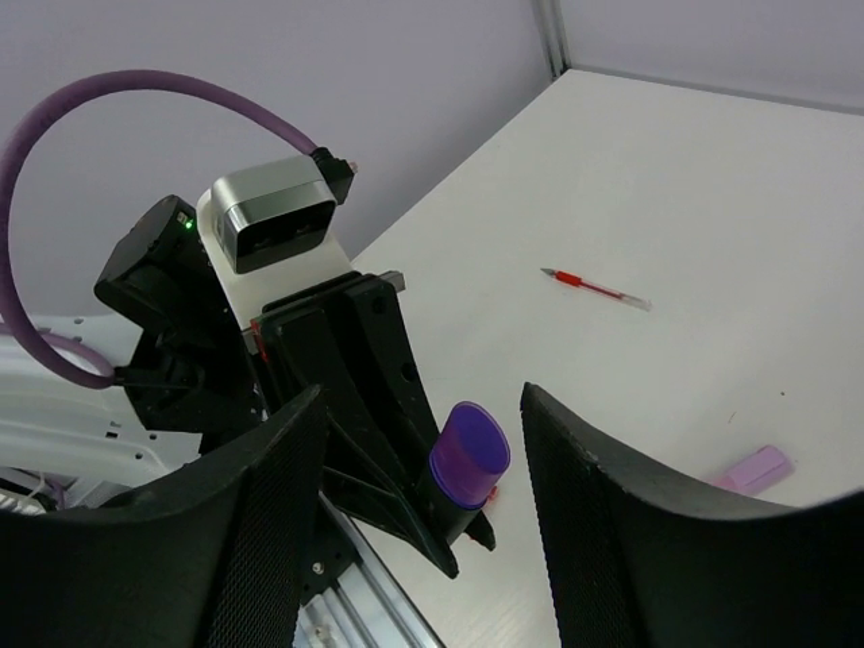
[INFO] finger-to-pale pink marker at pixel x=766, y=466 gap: 37.1 centimetres
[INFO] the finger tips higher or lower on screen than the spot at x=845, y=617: higher
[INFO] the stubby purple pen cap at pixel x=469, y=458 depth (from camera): 16.8 centimetres
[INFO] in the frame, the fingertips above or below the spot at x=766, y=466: above
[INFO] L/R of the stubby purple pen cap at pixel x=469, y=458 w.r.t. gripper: right
